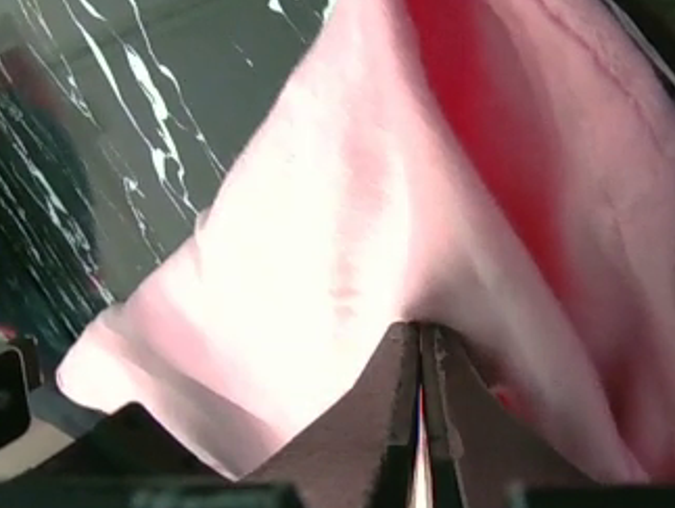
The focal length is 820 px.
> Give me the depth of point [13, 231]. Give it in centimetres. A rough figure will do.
63 cm
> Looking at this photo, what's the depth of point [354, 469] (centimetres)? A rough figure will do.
8 cm
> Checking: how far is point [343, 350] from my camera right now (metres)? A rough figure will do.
0.18 m
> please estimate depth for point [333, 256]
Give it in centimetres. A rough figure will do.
16 cm
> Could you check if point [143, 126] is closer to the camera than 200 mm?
no
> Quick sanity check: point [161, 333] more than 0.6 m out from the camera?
no
